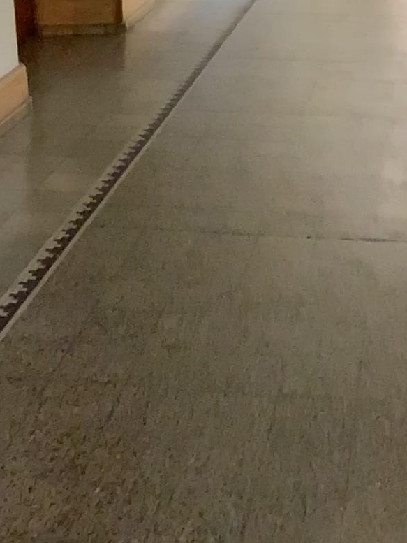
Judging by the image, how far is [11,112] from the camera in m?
4.98

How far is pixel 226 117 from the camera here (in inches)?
194

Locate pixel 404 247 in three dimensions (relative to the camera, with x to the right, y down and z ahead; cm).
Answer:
(66, -7, 368)

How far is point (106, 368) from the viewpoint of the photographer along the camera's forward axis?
10.00 ft

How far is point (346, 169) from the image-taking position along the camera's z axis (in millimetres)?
4321

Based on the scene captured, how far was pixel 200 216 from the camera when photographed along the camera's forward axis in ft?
13.0

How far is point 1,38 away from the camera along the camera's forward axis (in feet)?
16.1

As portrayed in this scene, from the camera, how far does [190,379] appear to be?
118 inches

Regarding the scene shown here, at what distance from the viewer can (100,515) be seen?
8.18 feet

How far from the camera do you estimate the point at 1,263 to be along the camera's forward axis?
12.0 feet
